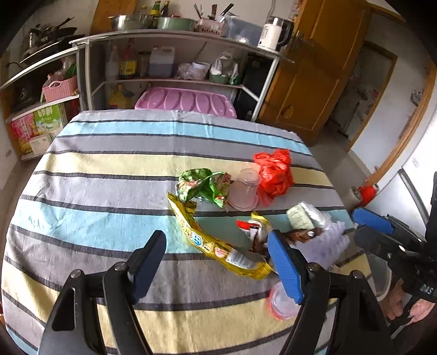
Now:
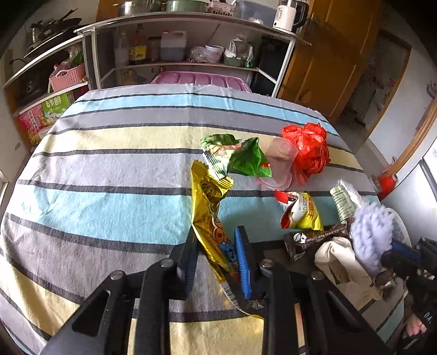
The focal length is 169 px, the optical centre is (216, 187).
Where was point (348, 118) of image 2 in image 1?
[332, 129]
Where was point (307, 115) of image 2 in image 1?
[282, 138]
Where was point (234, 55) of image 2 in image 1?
[219, 72]
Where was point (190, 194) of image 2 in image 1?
[174, 215]
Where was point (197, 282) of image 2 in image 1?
[182, 280]
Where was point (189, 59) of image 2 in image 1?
[176, 76]
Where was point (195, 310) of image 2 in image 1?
[180, 302]
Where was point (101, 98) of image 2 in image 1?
[95, 120]
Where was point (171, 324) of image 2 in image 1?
[163, 312]
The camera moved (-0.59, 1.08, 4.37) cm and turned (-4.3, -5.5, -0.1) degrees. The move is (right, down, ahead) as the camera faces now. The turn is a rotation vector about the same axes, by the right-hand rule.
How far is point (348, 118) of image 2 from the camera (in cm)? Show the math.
Match in image 1: (332, 129)
Lens distortion: too large to triangulate
Estimated depth ≈ 210.8 cm
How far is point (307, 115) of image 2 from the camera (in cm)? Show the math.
Match in image 1: (282, 138)
Lens distortion: too large to triangulate
Estimated depth ≈ 30.6 cm
